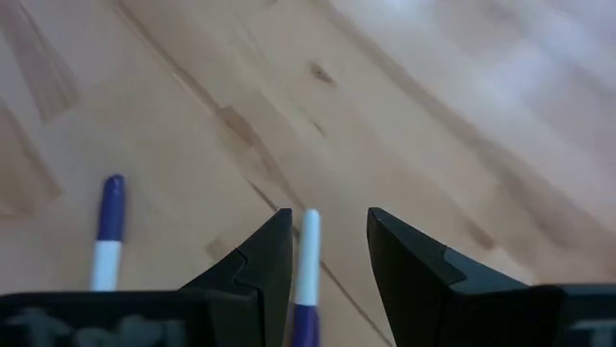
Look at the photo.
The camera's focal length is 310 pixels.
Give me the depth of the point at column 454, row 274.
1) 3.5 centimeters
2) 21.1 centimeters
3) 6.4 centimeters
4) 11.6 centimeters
3)
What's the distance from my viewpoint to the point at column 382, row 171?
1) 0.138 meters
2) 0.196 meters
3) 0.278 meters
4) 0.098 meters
2)
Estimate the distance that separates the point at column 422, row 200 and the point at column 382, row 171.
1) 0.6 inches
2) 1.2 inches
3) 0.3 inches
2)
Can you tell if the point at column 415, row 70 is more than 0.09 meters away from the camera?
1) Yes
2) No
1)
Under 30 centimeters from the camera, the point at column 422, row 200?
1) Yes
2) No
1)
